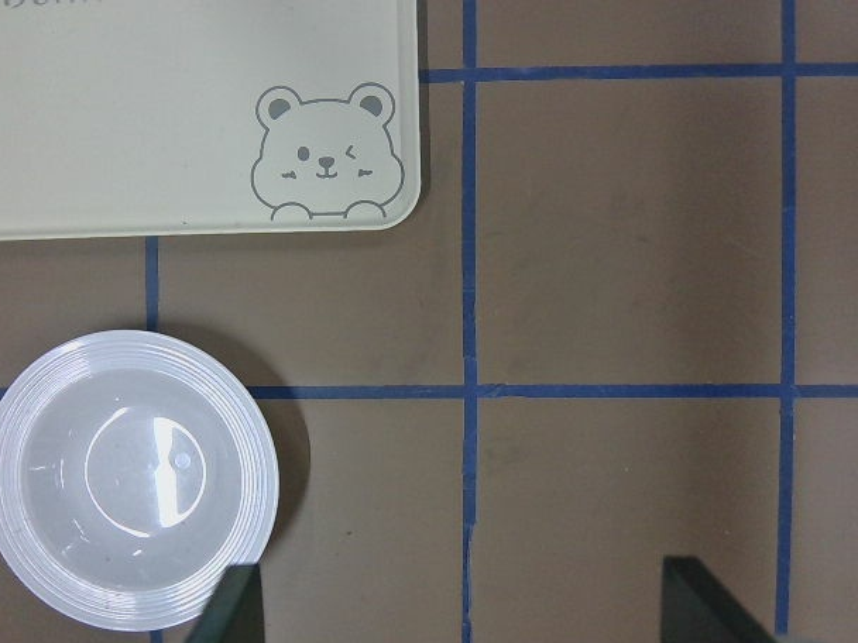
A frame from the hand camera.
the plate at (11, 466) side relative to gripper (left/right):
left
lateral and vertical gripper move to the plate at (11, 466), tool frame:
30.6 centimeters left / 7.2 centimeters down
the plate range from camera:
48.3 centimeters
